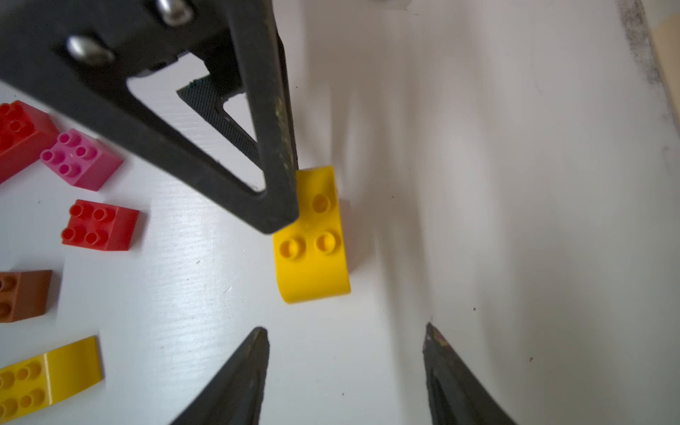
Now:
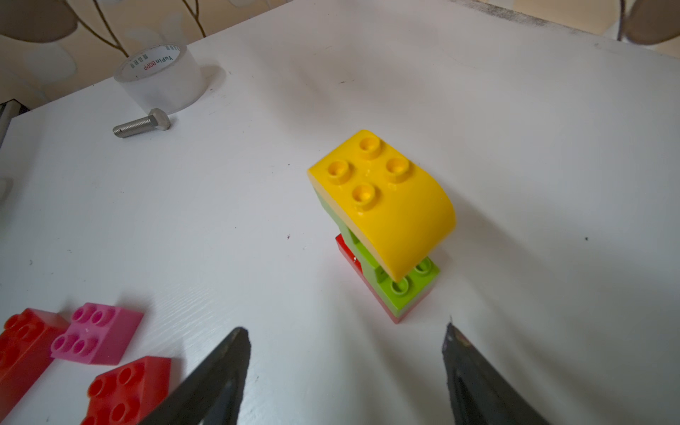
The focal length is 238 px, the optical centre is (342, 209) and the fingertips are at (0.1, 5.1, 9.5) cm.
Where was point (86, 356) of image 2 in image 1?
[70, 178]
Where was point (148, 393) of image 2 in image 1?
[115, 233]
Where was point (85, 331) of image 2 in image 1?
[70, 156]
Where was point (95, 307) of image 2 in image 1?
[79, 138]
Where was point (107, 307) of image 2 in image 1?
[90, 144]
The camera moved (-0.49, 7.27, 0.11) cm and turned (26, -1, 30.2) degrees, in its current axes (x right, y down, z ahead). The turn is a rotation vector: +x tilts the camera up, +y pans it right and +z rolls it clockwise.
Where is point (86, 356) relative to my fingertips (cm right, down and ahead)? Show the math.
Match in image 1: (70, 178)
Lens distortion: small, but non-square pixels can throw off triangulation
Estimated depth ≈ 15.0 cm
Right of the camera ≈ -16.2 cm
Down from the camera ≈ 8.6 cm
Offset = (right, down, depth) − fingertips = (-16.2, 8.6, 15.0) − (0.1, 5.1, 9.5) = (-16.3, 3.5, 5.5) cm
Would closing now pinch that exact spot? no
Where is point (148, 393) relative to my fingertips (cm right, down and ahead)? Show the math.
Match in image 1: (115, 233)
Lens distortion: small, but non-square pixels can throw off triangulation
Estimated depth ≈ 13.8 cm
Right of the camera ≈ -11.3 cm
Down from the camera ≈ 10.0 cm
Offset = (right, down, depth) − fingertips = (-11.3, 10.0, 13.8) − (0.1, 5.1, 9.5) = (-11.4, 4.9, 4.3) cm
Would closing now pinch that exact spot? no
